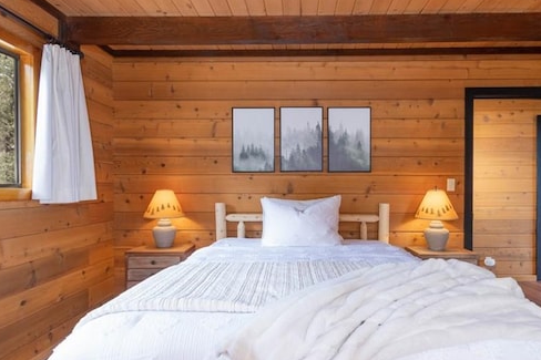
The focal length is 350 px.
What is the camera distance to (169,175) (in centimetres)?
340

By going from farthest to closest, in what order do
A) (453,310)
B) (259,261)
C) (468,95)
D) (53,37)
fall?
(468,95) → (53,37) → (259,261) → (453,310)

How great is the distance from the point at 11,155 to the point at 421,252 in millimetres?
3061

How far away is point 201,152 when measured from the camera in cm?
337

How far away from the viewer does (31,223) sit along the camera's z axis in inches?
94.5

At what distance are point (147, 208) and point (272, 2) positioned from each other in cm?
198

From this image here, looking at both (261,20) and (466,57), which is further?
(466,57)

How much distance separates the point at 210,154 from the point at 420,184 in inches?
79.0

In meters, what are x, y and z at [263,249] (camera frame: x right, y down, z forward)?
(-0.05, 0.51, 2.51)

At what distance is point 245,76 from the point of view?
11.0 feet

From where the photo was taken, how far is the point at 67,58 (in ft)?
8.74

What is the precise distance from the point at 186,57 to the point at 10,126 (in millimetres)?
1541

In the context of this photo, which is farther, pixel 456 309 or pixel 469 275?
pixel 469 275

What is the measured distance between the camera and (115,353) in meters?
1.11

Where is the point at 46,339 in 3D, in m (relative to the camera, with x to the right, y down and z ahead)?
(-1.54, 1.11, 2.52)

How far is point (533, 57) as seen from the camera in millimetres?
3120

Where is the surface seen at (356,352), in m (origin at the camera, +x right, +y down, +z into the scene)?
(0.26, 0.51, 1.00)

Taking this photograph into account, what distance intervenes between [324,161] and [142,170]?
1.72 meters

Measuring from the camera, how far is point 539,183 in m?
4.07

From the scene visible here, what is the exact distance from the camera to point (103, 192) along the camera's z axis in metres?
3.29

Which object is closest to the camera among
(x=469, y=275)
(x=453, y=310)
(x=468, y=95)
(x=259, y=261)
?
(x=453, y=310)

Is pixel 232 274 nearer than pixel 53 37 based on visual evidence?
Yes

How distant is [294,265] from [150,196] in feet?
6.35
